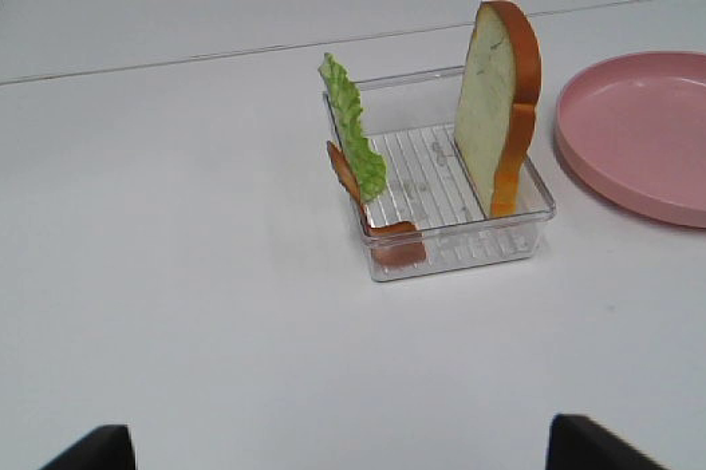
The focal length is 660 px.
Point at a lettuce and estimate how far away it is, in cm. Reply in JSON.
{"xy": [367, 164], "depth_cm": 51.2}
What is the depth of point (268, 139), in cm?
59.2
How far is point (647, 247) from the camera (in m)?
0.485
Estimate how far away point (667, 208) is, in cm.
48.1
